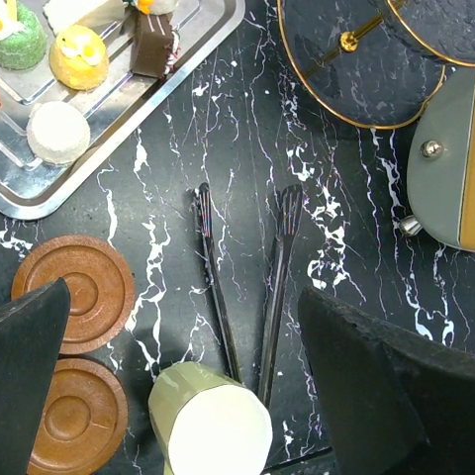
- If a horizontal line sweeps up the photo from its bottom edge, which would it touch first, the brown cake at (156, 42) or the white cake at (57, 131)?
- the white cake
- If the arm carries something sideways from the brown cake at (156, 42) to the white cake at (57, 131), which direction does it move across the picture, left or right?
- left
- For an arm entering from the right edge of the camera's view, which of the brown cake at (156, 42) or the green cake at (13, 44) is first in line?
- the brown cake
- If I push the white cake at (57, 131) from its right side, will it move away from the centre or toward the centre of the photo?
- away from the centre
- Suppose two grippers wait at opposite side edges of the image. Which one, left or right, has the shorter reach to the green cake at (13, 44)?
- left
